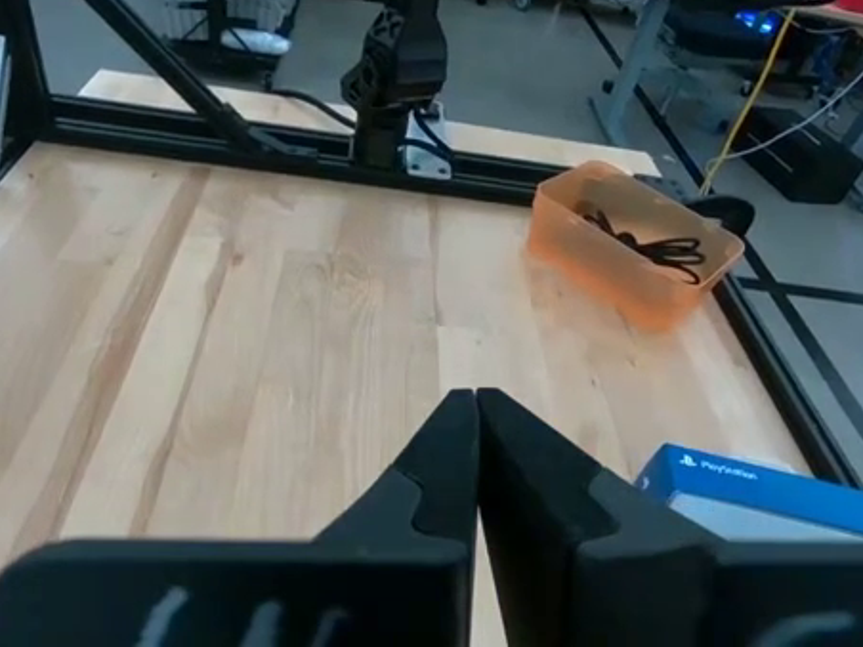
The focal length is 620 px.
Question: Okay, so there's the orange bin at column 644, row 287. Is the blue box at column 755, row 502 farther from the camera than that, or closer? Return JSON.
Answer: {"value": "closer"}

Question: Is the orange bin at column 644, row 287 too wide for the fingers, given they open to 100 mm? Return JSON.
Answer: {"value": true}

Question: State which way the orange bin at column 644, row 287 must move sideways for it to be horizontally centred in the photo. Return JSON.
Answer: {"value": "left"}

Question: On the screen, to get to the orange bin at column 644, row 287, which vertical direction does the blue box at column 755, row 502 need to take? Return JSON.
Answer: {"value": "up"}

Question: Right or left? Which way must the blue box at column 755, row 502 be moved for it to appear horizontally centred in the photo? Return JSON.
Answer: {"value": "left"}

